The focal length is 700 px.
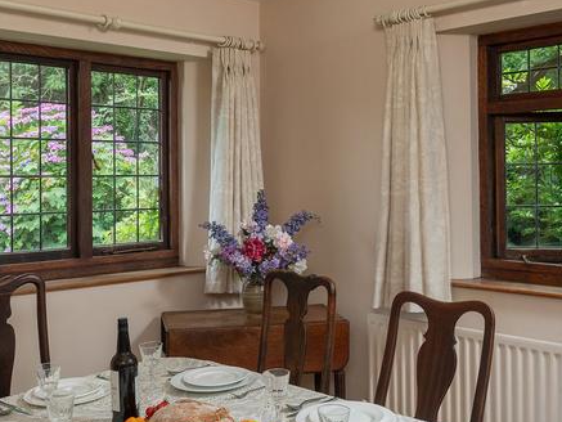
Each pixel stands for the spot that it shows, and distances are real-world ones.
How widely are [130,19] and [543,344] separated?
8.30 ft

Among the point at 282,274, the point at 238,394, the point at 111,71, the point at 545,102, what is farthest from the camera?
the point at 111,71

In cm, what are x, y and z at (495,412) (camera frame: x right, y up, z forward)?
(95, -89, 312)

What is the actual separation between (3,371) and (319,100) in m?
2.20

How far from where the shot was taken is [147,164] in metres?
3.97

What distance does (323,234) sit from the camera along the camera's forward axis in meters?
3.90

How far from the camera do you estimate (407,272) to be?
3.30m

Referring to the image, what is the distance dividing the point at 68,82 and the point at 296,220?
4.56ft

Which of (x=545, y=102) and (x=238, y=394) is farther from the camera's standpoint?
(x=545, y=102)

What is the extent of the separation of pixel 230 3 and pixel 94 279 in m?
1.78

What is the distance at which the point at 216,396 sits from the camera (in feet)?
7.04

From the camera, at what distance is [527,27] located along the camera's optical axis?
3.22 metres

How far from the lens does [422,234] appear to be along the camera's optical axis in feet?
10.6

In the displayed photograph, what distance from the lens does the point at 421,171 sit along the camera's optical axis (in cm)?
325

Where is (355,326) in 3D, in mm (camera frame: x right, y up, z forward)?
(391, -602, 3691)

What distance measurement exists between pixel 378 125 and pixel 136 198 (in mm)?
1402

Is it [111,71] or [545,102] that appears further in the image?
[111,71]

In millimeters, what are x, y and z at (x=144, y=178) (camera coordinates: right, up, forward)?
(-772, 188, 3960)

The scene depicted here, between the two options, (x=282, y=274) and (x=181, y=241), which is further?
(x=181, y=241)

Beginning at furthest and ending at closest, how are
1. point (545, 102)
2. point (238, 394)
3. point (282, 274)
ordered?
1. point (545, 102)
2. point (282, 274)
3. point (238, 394)

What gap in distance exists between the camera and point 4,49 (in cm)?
338

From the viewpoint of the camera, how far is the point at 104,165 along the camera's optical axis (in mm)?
3776

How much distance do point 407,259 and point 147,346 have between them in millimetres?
1573
